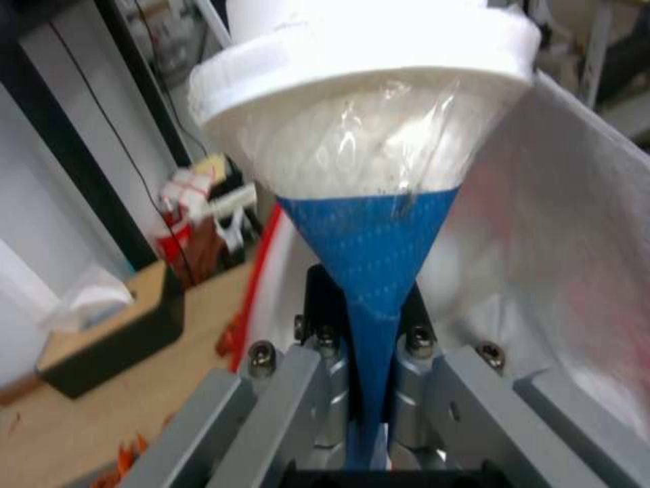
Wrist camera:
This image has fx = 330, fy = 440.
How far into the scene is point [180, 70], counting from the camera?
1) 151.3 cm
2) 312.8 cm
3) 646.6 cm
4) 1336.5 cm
1)
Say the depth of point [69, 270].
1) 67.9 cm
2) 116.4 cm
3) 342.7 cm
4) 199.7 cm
1)
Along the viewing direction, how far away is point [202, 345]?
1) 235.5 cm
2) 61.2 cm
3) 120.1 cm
2)
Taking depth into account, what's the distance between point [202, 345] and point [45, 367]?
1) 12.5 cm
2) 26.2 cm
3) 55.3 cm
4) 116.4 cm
2)
